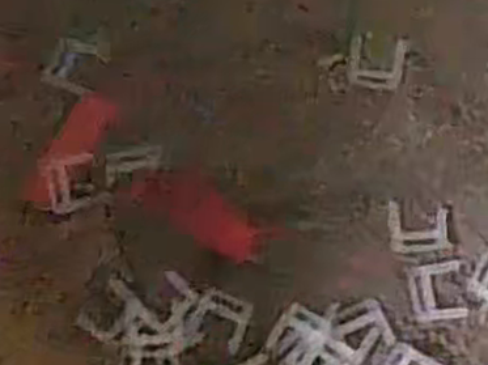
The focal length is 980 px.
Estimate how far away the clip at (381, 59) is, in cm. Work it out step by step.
Edge pixels: (346, 62), (407, 62)
Real span ≈ 3.6 cm
Span in the image = 407 − 346 = 61 px
Depth = focal length × real span / span in the image = 980 × 3.6 / 61 = 57.8 cm
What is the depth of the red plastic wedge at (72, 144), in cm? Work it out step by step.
Edge pixels: (106, 97), (38, 206)
Real span ≈ 7.4 cm
Span in the image = √((106 − 38)² + (206 − 97)²) = 128 px
Depth = focal length × real span / span in the image = 980 × 7.4 / 128 = 56.7 cm
